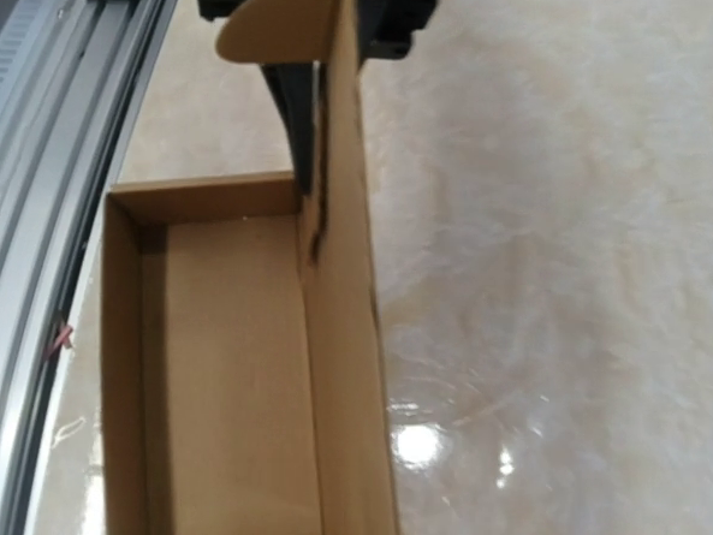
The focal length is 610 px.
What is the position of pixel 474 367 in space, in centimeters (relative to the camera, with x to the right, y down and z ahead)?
(7.5, 6.4, 38.6)

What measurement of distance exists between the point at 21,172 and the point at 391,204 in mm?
276

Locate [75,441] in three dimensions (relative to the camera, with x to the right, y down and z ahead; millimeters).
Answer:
(-169, 104, 342)

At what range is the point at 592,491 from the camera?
355 mm

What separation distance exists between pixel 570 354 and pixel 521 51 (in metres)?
0.28

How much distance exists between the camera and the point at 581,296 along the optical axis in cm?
41.6

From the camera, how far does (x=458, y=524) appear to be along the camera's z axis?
0.34 meters

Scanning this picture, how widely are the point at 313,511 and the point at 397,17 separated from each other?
0.24 m

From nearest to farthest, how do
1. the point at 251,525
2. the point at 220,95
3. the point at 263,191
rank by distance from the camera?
1. the point at 251,525
2. the point at 263,191
3. the point at 220,95

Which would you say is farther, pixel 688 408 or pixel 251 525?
pixel 688 408

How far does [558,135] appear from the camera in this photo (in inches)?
18.96

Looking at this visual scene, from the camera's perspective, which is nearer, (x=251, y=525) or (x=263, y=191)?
(x=251, y=525)

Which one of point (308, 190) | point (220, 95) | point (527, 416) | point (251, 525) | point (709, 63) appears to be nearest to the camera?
point (308, 190)

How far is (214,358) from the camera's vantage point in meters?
0.31

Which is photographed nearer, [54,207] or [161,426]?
[161,426]

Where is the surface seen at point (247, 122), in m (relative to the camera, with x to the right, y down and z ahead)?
(-0.083, -0.111, 0.458)

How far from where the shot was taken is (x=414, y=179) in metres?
0.45

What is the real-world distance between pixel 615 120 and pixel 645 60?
0.322 ft

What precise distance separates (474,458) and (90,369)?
0.24 meters

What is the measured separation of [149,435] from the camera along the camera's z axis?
11.75 inches

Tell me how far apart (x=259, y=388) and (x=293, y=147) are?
5.28 inches

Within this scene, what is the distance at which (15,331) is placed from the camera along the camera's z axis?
0.37 meters

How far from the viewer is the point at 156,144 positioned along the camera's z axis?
44.1 cm
